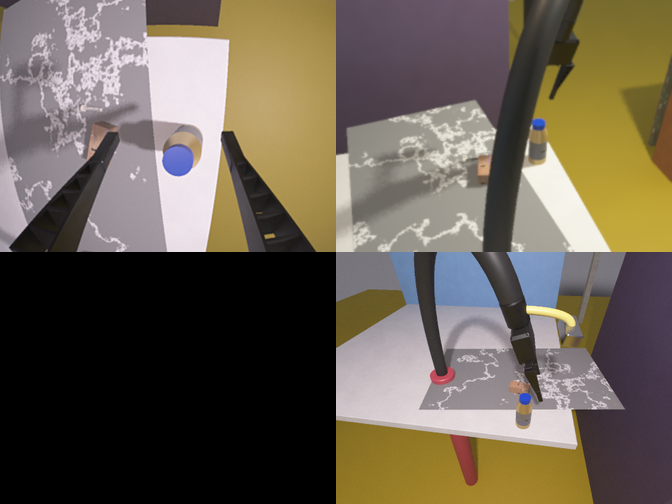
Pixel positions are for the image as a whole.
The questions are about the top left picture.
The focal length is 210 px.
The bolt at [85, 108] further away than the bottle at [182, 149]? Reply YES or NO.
YES
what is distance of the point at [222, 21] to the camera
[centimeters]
109.4 cm
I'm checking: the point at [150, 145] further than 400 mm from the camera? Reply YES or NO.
NO
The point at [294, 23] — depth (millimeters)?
1004 mm
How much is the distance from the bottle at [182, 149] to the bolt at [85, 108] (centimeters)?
19.8 cm
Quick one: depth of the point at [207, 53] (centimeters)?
27.8 cm
